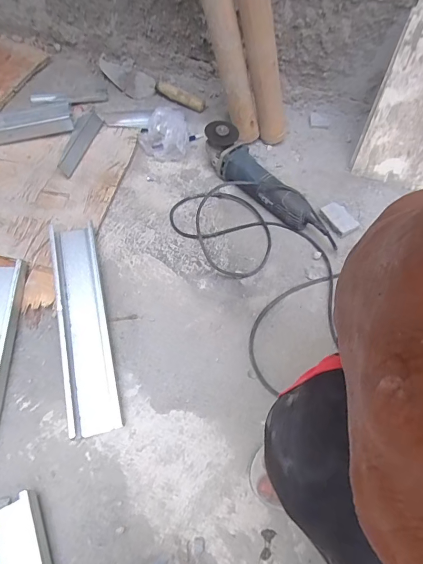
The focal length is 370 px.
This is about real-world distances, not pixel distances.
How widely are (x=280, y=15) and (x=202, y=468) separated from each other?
906 mm

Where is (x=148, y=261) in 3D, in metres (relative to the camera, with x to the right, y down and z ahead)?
(-0.120, -0.040, 0.719)

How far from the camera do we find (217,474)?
0.549m

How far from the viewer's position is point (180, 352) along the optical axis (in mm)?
635

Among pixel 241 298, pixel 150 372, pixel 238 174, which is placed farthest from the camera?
pixel 238 174

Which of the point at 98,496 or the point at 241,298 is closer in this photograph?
the point at 98,496

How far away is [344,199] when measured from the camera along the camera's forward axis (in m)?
0.803

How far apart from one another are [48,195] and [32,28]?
2.017ft

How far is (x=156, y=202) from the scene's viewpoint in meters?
0.794

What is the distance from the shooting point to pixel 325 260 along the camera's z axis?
72.4 cm

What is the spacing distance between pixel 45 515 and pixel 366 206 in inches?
31.15

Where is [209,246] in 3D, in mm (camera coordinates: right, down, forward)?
(-3, -69, 740)

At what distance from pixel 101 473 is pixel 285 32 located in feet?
3.085

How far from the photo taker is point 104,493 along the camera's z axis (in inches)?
20.85

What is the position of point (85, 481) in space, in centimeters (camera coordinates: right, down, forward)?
(-18.0, 28.6, 53.5)

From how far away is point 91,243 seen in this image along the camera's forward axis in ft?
2.288

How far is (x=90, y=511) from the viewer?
1.704 feet

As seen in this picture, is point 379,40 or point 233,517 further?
point 379,40

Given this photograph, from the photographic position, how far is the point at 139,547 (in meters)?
0.503

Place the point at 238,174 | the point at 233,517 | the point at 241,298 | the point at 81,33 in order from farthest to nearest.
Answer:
the point at 81,33, the point at 238,174, the point at 241,298, the point at 233,517

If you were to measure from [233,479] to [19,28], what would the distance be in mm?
1264

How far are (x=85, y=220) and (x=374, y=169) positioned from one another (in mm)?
630

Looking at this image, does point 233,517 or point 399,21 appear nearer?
point 233,517
